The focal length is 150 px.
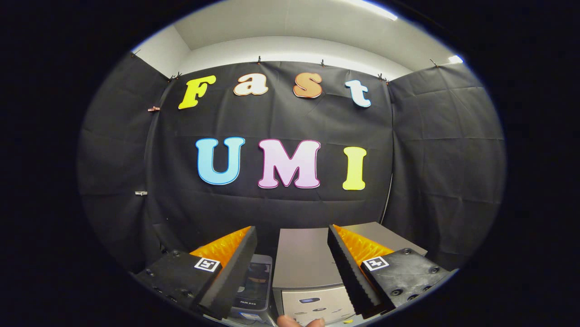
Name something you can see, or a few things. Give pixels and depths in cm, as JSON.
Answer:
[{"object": "grey box-shaped washing machine", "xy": [304, 263], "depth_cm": 28.1}]

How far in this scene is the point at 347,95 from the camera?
2.847 feet

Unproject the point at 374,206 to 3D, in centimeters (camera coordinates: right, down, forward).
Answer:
(53.0, 28.4, 86.4)

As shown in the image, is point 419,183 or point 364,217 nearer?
point 419,183

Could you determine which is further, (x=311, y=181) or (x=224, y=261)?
(x=311, y=181)

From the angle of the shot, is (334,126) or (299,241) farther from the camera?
(334,126)

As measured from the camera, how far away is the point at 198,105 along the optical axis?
80.2 cm

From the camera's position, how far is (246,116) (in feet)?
2.722

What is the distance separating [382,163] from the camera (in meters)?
0.861

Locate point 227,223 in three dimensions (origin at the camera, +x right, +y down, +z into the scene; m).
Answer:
(-0.408, 0.374, 0.779)

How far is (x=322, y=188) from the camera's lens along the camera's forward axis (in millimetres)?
844

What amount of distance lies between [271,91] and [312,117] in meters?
0.345

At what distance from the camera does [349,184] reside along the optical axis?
85.2cm

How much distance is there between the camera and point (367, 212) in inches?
33.87

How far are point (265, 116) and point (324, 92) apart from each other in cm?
44.5

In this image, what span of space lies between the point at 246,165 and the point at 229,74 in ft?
2.749

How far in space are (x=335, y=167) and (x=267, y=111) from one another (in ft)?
1.867

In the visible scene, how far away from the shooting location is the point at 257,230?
2.609ft
